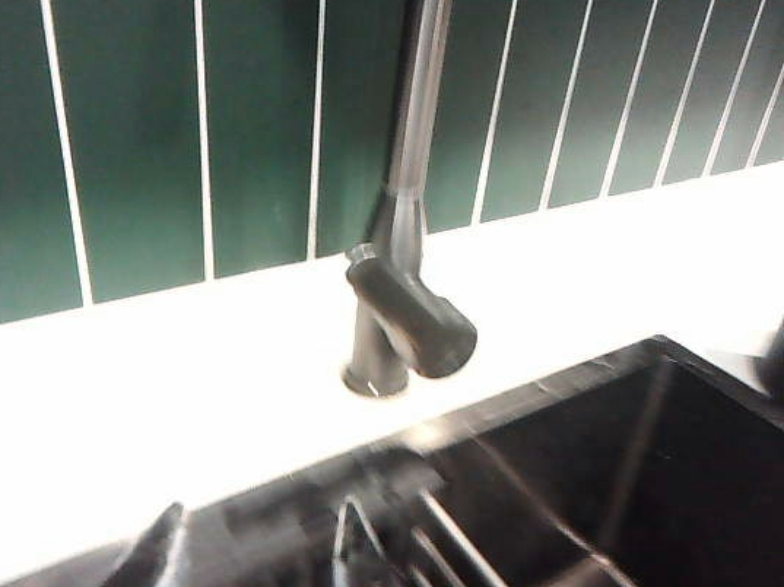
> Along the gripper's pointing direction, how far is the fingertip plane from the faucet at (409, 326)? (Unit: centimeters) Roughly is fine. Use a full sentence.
Looking down the gripper's axis, the fingertips are behind the faucet at (409, 326) by 22 centimeters.
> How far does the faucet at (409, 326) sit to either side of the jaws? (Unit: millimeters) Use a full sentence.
To be in line with the faucet at (409, 326), the fingertips should slide 49 millimeters right.
